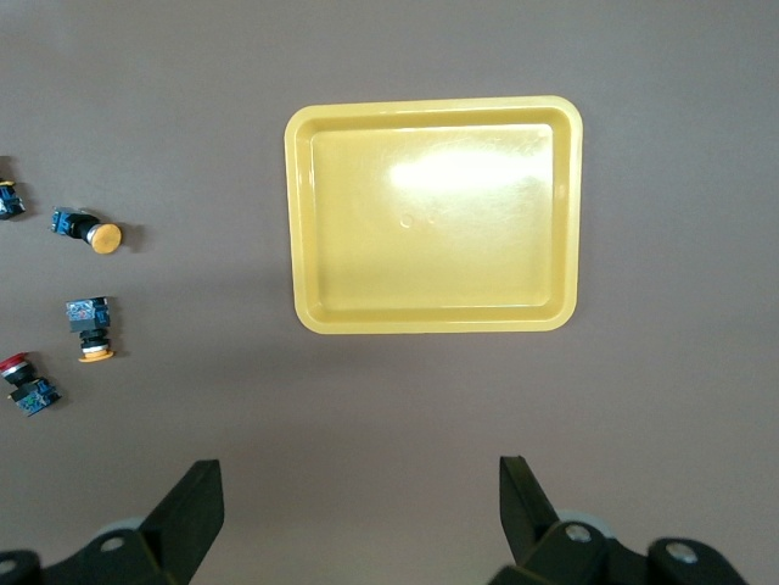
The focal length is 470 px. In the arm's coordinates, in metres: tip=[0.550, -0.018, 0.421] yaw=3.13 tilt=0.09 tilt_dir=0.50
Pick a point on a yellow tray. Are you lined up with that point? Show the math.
Yellow tray: pixel (433, 210)
Where the gripper would land: (408, 287)
Error right in the picture ≈ 0.031 m
Error up in the picture ≈ 0.093 m
Picture right, in the arm's axes = (cos(yaw), sin(yaw)) = (cos(3.13), sin(3.13)) = (-1.000, 0.012)
Picture up, in the arm's axes = (-sin(yaw), cos(yaw)) = (-0.012, -1.000)
Move = error right · picture right + error up · picture up = 0.031 · (-1.000, 0.012) + 0.093 · (-0.012, -1.000) = (-0.032, -0.093) m
Target = tip + move = (0.550, -0.018) + (-0.032, -0.093) = (0.518, -0.111) m
Length of the move = √((-0.032)² + (-0.093)²) = 0.098 m
Lined up (within 0.02 m)? 0.098 ≥ 0.02, so no
